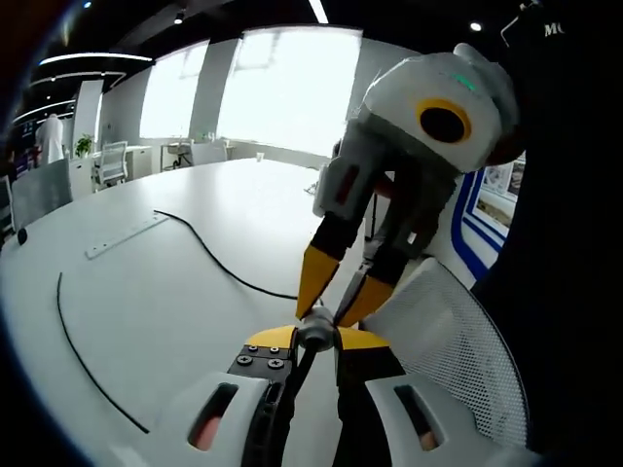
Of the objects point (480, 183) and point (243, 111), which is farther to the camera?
point (243, 111)

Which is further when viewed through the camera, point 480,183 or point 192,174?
point 480,183

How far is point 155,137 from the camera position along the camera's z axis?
2785mm

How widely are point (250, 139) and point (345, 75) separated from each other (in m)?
1.521

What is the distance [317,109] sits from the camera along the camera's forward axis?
2.194m

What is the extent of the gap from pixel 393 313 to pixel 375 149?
0.261 metres

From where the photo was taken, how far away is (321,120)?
2237mm

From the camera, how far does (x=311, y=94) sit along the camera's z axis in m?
2.130

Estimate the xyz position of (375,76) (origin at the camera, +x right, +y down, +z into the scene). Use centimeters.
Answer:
(70.7, -188.1, 181.1)

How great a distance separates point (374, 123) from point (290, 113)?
266.4 cm

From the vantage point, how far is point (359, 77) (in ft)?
6.129

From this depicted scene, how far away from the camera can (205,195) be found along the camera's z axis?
0.738m

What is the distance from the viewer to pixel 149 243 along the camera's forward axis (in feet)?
1.237

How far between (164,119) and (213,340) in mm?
4304

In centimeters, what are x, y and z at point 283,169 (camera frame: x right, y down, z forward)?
(-26.0, -55.3, 163.8)

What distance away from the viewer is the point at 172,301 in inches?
10.67

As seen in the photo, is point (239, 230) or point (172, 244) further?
point (239, 230)

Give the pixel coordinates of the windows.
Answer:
(283, 88)
